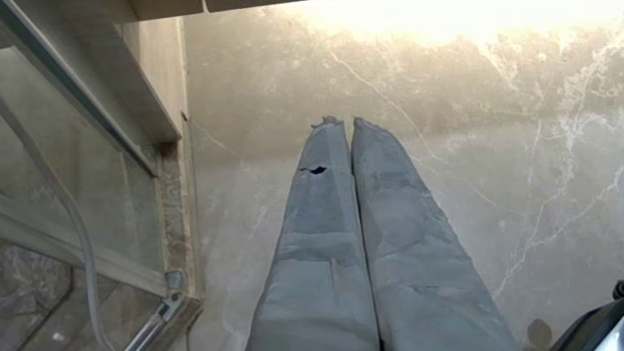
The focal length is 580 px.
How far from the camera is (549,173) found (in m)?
0.638

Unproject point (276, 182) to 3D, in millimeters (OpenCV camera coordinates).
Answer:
(-41, 8, 631)

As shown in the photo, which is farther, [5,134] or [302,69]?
[302,69]

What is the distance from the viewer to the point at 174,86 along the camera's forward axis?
59.3 cm

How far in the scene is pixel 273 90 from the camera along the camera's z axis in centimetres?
67.0

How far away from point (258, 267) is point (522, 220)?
292mm

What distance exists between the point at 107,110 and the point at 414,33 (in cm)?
39.8

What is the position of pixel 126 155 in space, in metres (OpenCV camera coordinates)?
(-0.164, -0.017, 0.491)

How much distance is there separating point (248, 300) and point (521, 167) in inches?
13.22

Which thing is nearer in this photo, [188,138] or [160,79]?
[160,79]

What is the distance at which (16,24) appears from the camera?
30.5 cm

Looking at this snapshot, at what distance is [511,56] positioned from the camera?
2.239ft

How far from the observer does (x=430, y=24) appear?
0.698m

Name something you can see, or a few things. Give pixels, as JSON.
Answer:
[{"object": "white cord", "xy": [82, 241]}]

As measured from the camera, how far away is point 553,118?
0.657 meters

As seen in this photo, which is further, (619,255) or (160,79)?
(619,255)

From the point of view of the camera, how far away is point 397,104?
0.666 metres

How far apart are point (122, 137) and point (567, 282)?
0.471 metres
